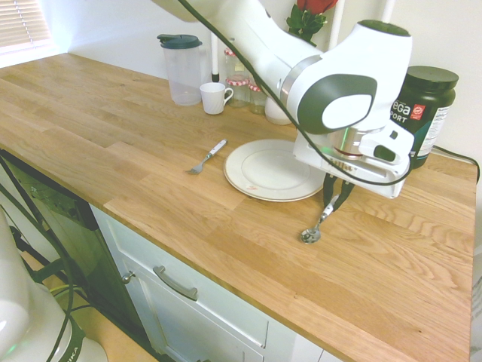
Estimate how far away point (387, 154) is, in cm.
43.3
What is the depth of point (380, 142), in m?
0.43
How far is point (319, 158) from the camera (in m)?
0.54
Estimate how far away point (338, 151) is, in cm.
48.6
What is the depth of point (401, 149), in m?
0.43
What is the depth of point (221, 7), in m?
0.26
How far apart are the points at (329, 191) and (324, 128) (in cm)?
23.1
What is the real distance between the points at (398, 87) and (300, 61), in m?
0.14
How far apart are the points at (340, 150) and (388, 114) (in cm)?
8.5
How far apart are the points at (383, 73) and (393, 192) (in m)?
0.20
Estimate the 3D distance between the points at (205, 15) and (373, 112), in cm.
26.9
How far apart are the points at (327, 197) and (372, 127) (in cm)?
19.9
